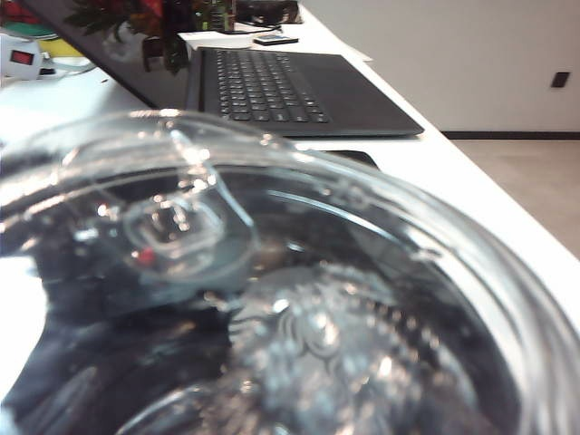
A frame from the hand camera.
[INFO] the laptop located at (288, 94) distance from viewpoint: 43.4 cm
